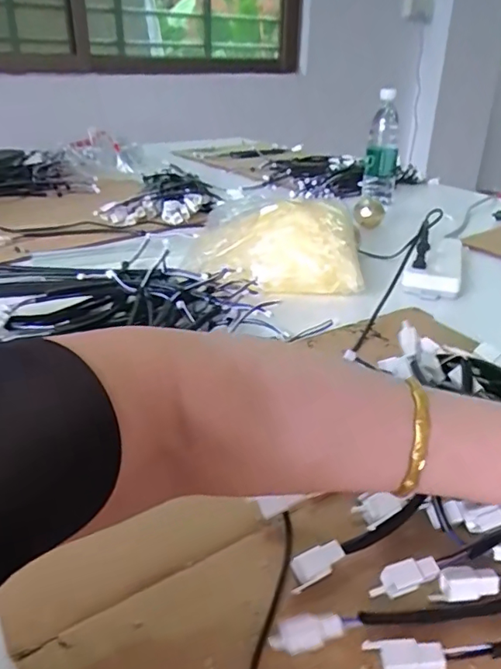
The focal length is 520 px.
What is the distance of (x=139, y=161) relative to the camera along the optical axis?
5.203 feet

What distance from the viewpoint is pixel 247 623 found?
28.9 cm

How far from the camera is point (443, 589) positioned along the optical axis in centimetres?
30.5

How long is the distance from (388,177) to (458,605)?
1.004 meters

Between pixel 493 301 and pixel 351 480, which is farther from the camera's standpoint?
pixel 493 301

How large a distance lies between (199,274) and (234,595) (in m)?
0.455

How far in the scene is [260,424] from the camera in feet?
0.761

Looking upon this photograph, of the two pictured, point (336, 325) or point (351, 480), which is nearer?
point (351, 480)

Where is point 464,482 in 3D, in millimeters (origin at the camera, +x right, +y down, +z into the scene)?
(104, 72, 255)

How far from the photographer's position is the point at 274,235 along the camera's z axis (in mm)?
721

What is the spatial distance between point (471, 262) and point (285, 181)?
62.5 centimetres

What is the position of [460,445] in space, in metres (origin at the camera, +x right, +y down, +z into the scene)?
(0.100, 0.053, 0.250)

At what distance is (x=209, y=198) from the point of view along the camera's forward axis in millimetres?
1088

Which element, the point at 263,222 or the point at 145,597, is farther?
the point at 263,222

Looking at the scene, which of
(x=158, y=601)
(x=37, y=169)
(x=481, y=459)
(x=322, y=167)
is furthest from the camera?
(x=322, y=167)

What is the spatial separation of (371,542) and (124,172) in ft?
4.104

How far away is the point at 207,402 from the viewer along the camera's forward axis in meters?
0.223

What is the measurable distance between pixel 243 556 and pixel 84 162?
1.378m

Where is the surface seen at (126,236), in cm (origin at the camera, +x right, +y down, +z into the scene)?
(-22.6, -17.8, 95.0)

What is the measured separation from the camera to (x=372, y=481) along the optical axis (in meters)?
0.261

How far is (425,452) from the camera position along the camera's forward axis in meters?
0.251

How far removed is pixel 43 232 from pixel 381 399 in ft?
2.697

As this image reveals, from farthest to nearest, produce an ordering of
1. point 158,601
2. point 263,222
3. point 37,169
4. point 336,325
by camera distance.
1. point 37,169
2. point 263,222
3. point 336,325
4. point 158,601
